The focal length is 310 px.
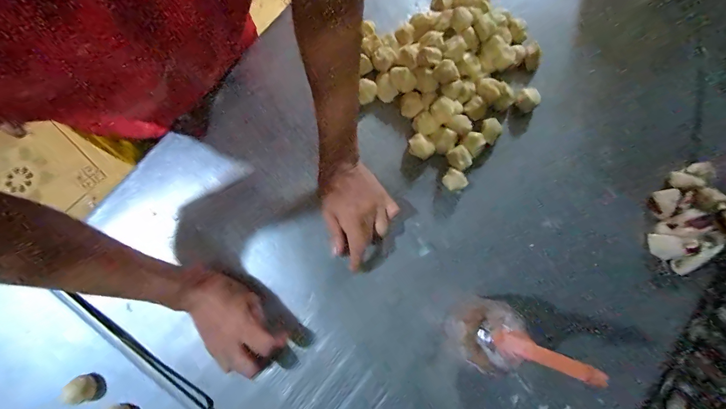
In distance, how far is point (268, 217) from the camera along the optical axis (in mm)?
486

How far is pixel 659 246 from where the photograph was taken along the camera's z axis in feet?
1.55

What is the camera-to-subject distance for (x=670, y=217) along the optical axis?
0.47 m

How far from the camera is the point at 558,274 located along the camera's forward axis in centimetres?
50.6

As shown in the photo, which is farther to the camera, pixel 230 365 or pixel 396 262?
pixel 396 262

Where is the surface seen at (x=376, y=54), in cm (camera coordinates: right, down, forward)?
(2.1, -23.7, 49.7)

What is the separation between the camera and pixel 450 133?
48.9 cm

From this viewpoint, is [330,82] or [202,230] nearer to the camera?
[330,82]

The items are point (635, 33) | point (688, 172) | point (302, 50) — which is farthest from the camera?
point (635, 33)

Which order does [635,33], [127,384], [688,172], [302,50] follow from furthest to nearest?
[635,33]
[688,172]
[127,384]
[302,50]

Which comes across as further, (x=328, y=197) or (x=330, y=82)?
(x=328, y=197)

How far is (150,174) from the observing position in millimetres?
478

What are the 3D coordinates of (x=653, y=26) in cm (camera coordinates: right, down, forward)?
(54.4, -33.1, 58.8)

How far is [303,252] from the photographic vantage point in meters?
0.49

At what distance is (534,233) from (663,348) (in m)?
0.22

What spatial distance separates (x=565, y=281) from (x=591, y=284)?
37 mm

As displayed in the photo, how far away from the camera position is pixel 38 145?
1.22 m

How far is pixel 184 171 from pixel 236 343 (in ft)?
0.87

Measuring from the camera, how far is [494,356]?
1.133 ft

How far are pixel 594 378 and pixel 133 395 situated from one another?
545mm

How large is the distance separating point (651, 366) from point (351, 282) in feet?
1.43

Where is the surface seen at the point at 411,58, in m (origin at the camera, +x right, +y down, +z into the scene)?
(0.076, -0.228, 0.491)

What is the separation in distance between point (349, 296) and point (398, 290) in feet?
0.24
